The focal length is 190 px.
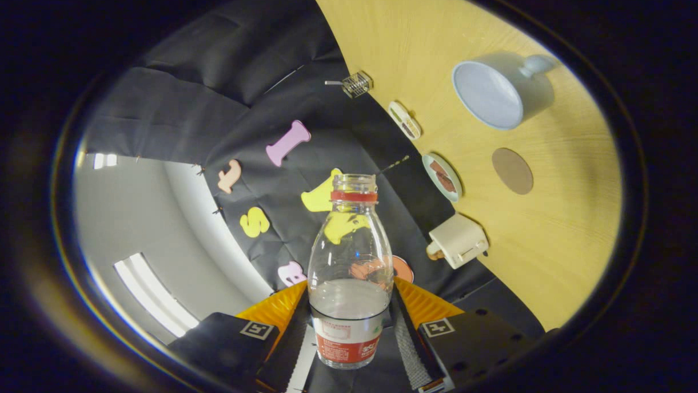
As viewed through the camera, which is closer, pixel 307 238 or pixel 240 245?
pixel 307 238

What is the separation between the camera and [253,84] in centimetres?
81.2

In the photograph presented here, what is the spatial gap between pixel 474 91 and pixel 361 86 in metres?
0.56

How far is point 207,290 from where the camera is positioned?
3.217 ft

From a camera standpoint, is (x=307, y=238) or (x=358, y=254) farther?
(x=307, y=238)

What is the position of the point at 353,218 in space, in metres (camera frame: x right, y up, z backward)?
(0.002, -0.014, -0.104)

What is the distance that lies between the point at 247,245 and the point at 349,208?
1396 millimetres

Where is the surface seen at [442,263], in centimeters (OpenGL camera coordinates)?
(48.3, -38.7, -81.7)

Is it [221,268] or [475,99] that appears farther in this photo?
[221,268]

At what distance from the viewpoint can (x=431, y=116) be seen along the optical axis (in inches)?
15.28

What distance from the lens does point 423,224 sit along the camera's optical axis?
81.5 cm

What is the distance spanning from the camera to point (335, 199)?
107 mm

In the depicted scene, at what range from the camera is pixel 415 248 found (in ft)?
2.78

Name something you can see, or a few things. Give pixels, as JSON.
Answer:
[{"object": "cup", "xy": [501, 91]}, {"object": "table", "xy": [566, 243]}, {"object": "coaster", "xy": [512, 171]}]

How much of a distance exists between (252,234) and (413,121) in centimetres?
122.1

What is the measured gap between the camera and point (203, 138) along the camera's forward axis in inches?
38.62

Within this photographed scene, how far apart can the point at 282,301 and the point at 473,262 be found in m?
1.02

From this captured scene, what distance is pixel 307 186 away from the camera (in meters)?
0.96
